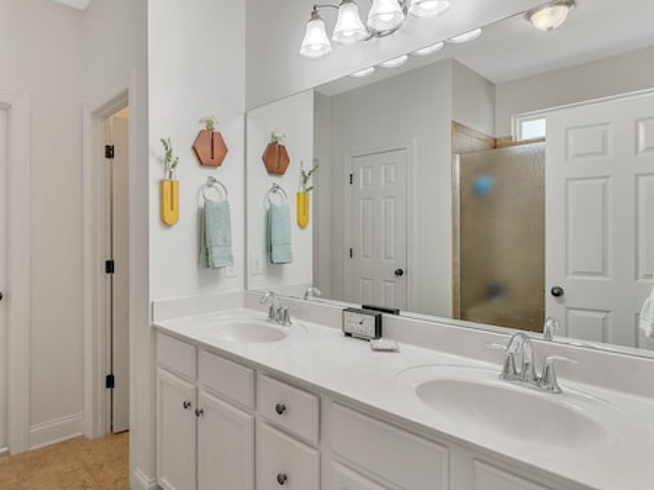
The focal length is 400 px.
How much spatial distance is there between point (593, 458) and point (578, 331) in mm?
513

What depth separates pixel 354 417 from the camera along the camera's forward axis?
105cm

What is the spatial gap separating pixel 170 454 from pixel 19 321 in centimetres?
124

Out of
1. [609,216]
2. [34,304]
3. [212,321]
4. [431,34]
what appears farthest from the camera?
[34,304]

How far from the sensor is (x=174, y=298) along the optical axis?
1867 mm

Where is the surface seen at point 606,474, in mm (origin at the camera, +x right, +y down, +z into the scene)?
(468, 390, 742)

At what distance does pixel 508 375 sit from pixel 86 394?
7.86 ft

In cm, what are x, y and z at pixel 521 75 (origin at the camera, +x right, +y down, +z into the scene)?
(59, -53, 133)

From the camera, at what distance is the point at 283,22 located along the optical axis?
2007 millimetres

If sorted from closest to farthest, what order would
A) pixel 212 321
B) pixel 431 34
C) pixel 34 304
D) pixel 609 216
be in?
pixel 609 216 → pixel 431 34 → pixel 212 321 → pixel 34 304

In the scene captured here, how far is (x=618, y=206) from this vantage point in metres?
1.16

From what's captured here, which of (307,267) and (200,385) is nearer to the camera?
(200,385)

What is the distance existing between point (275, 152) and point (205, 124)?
382mm

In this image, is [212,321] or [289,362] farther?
[212,321]

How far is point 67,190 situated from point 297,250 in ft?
4.95

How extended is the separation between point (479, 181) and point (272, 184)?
109 cm

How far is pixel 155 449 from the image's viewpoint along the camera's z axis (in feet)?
5.92

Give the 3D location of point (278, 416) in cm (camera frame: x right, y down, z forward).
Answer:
(-16, 53, 124)

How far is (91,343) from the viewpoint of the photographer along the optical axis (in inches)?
92.4

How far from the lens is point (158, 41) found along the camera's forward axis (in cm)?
180

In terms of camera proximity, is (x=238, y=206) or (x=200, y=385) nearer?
(x=200, y=385)

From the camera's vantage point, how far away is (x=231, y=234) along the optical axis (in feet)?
6.81

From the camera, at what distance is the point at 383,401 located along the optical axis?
1.00m
